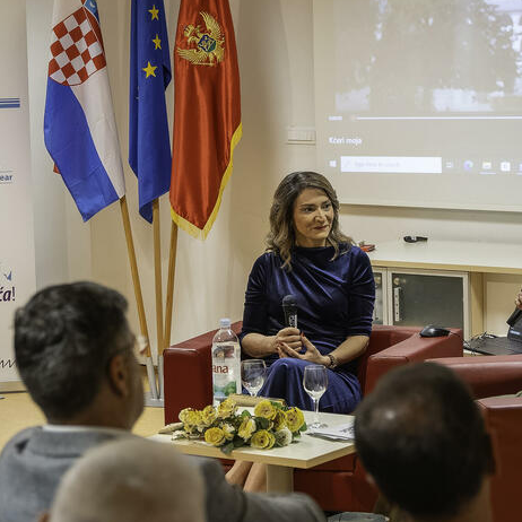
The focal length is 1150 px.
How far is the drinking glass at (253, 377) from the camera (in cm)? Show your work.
Edges: (253, 358), (253, 396)
Physical span ≈ 12.3 cm
Span in pixels = 396 − 358 = 38 px
Distance from the camera = focal length × physical span ÷ span in pixels = 1150 × 12.3 ÷ 38 = 372.2 cm
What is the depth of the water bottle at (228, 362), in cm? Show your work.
Edges: (223, 318), (225, 399)
Physical span ≈ 28.9 cm
Span in pixels = √((225 − 223)² + (399 − 318)²) = 81 px
Distance from the camera = focal length × physical span ÷ span in pixels = 1150 × 28.9 ÷ 81 = 410.3 cm
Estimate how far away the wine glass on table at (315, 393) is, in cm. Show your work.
Edges: (322, 365), (315, 421)
Physical span ≈ 17.3 cm
Span in pixels = √((322 − 315)² + (421 − 365)²) = 56 px
Distance from the camera = focal length × physical span ÷ span in pixels = 1150 × 17.3 ÷ 56 = 355.3 cm
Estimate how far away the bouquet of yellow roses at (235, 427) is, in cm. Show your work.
Edges: (162, 432), (306, 422)
Physical span ≈ 42.5 cm
Span in pixels = √((306 − 162)² + (432 − 422)²) = 144 px
Distance from the camera = focal length × physical span ÷ span in pixels = 1150 × 42.5 ÷ 144 = 339.4 cm
